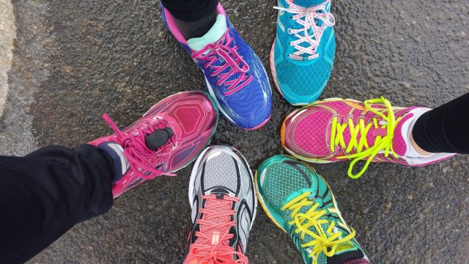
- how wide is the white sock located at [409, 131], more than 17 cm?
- No.
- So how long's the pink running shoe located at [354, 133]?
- Approx. 27.8 cm.
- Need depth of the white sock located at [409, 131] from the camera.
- Approx. 51.1 cm.
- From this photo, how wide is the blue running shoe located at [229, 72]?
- Approx. 9.4 cm.
